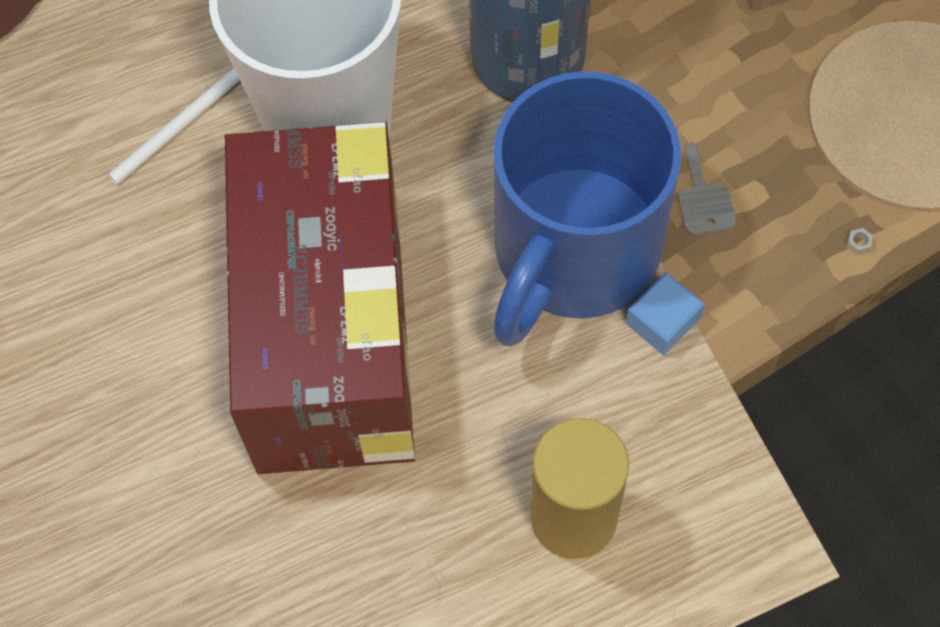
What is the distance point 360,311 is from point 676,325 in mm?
140

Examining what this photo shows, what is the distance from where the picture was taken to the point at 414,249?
71.1 cm

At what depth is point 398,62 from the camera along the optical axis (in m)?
0.751

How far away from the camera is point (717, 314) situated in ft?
2.288

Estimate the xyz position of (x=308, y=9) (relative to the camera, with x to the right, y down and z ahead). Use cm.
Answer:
(-6.9, -13.1, 69.6)

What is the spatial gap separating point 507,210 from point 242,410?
0.434 ft

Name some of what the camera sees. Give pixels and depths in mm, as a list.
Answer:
- nut (863, 236): 709 mm
- cylinder (578, 487): 594 mm

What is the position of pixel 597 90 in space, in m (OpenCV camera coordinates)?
(0.052, -0.091, 0.660)

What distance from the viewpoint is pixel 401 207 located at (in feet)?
2.362

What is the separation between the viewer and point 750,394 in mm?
1398

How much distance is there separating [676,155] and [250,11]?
7.39 inches

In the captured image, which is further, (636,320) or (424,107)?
(424,107)

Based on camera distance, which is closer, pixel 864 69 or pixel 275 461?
pixel 275 461

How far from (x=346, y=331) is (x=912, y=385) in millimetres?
895

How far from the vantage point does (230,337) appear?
615 millimetres

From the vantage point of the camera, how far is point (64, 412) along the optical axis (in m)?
0.683

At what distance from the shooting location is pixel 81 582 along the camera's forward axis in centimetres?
65.3

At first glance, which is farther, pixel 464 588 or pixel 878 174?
pixel 878 174
